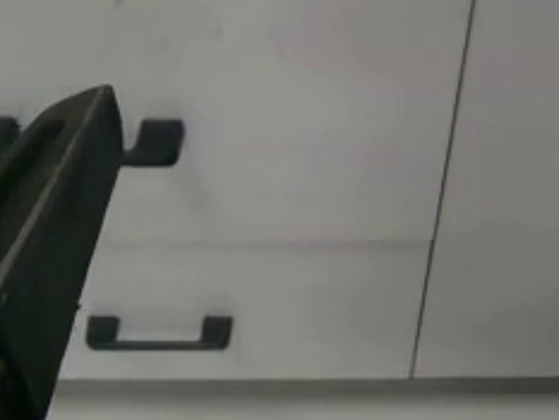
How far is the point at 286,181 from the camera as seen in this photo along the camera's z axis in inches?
16.84

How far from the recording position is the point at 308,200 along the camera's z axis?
44.2 cm

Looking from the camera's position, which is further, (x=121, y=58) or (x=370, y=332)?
(x=370, y=332)

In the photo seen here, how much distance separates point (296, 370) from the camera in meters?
0.632

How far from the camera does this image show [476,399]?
736 millimetres

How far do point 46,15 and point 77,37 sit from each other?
0.053 feet

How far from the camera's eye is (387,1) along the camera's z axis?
319mm

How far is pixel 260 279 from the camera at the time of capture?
51.6 centimetres

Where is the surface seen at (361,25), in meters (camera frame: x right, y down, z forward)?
(0.035, -0.080, 0.330)

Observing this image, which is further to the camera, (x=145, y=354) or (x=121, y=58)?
(x=145, y=354)

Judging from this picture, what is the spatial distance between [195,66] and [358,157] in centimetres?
10.1

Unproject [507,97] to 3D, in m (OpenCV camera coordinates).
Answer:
(0.109, -0.054, 0.364)

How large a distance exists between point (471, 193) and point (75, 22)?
0.740 feet

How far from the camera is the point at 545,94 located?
0.361 m

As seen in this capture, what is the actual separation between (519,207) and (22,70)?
0.271 metres

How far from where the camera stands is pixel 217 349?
56.2 cm

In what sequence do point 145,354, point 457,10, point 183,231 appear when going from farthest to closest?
1. point 145,354
2. point 183,231
3. point 457,10

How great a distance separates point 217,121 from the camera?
1.273 feet

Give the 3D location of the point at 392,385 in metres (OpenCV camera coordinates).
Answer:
(0.107, 0.164, 0.749)

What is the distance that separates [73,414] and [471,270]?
429 mm

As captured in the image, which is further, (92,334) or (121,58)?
(92,334)

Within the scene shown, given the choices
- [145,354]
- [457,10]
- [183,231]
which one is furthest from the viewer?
[145,354]

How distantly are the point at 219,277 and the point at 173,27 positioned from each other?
0.705ft
